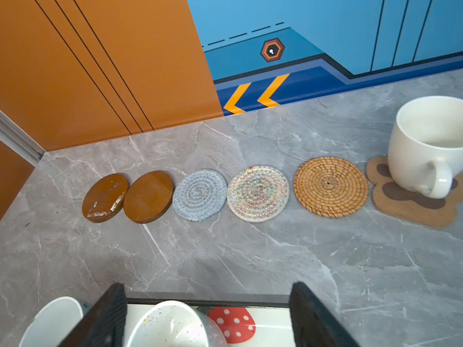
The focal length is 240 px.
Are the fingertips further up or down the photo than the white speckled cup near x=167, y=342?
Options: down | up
up
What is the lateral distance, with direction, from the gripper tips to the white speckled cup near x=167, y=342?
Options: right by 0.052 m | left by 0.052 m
left by 0.052 m
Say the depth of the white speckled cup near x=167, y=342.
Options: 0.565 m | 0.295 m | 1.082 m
0.295 m
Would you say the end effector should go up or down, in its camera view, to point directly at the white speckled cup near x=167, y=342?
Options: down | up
down
